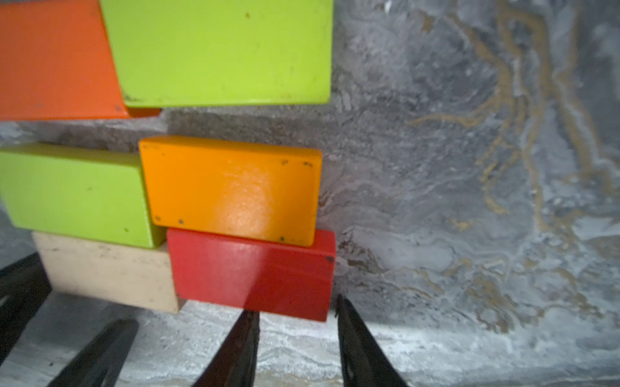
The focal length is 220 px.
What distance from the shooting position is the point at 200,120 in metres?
0.077

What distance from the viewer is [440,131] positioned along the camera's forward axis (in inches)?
2.75

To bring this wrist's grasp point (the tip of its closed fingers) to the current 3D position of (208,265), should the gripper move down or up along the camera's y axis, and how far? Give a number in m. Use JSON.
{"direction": "up", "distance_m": 0.025}

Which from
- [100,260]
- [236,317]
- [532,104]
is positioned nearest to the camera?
[532,104]

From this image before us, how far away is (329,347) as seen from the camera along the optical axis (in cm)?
10.6

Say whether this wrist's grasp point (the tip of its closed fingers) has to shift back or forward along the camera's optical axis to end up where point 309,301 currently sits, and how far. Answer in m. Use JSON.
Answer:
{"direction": "back", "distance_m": 0.018}

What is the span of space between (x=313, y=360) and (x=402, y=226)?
0.263 ft

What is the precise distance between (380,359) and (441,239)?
0.045 metres

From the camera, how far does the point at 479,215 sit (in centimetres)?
7.7

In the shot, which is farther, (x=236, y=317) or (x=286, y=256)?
(x=236, y=317)

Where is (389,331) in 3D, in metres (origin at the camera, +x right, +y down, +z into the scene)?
(0.040, 0.060, 0.098)

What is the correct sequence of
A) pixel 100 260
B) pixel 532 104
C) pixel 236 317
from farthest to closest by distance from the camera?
pixel 236 317 → pixel 100 260 → pixel 532 104

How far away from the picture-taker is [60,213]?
0.080 meters

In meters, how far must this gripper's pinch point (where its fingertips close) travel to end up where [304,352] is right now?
0.029

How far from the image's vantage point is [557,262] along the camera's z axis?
0.079m

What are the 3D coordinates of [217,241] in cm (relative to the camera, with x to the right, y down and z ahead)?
(-2.8, 1.6, 7.3)

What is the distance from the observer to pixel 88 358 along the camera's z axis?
0.300 ft

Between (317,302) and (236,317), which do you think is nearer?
(317,302)

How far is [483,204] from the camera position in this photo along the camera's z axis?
7.5 centimetres

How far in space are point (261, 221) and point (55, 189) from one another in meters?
0.076

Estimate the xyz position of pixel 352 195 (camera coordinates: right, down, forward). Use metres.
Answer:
(0.019, 0.002, 0.080)

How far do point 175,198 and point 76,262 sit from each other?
5.8 centimetres

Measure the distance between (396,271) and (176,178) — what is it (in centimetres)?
8.7

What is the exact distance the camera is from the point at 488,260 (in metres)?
0.081

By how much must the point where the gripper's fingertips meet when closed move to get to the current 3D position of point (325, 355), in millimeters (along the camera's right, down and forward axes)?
(12, 27, 12)

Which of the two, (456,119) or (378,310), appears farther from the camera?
(378,310)

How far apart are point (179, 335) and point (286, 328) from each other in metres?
0.059
